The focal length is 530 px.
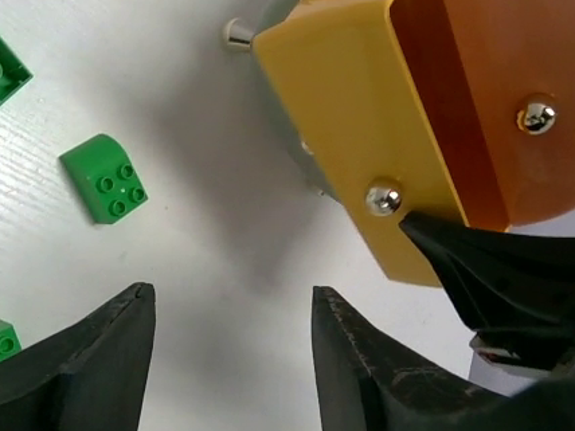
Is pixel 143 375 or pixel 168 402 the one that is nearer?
pixel 143 375

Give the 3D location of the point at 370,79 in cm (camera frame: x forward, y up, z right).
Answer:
(26.5, 6.7, 4.0)

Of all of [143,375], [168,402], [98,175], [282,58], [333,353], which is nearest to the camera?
[333,353]

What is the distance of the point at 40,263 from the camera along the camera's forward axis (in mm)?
297

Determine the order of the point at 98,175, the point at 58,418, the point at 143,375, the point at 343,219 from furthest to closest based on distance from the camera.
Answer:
1. the point at 343,219
2. the point at 98,175
3. the point at 143,375
4. the point at 58,418

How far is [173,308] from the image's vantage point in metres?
0.373

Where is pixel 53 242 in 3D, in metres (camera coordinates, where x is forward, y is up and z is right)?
(0.303, -0.016, -0.139)

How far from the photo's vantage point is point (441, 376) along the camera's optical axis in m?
0.085

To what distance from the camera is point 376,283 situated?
0.592m

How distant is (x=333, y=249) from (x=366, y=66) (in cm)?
28.6

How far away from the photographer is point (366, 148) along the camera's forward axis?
299mm

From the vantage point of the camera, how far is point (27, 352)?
90 millimetres

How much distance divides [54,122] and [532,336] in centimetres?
28.6

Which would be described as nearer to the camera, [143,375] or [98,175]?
[143,375]

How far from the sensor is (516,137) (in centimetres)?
33.0

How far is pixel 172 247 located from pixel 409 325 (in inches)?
14.99

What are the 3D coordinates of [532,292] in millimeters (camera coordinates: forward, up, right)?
(258, -37, 117)

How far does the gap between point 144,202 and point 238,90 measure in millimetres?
136

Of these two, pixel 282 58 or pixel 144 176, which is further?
pixel 144 176

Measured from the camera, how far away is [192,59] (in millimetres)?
383

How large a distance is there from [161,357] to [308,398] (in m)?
0.187

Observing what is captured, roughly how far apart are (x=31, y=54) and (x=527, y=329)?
0.305 meters

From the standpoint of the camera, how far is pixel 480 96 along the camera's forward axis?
0.321 m
